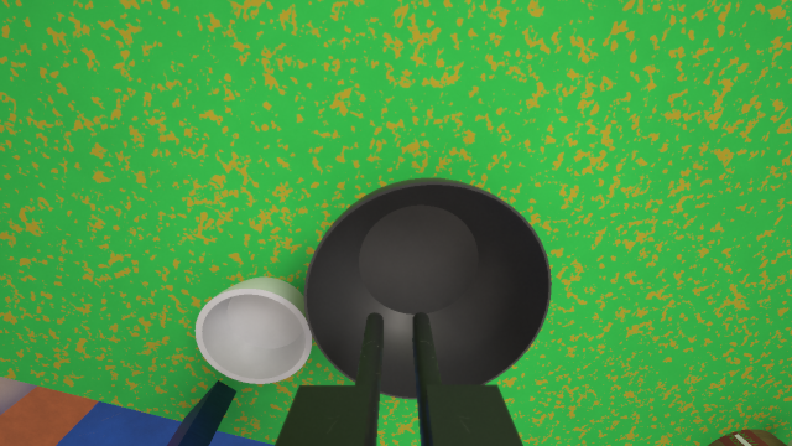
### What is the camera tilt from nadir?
19 degrees

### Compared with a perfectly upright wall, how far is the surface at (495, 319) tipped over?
28 degrees

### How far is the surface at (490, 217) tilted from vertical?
34 degrees

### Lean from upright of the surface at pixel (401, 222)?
90 degrees

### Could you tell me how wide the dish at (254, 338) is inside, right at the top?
2.2 in

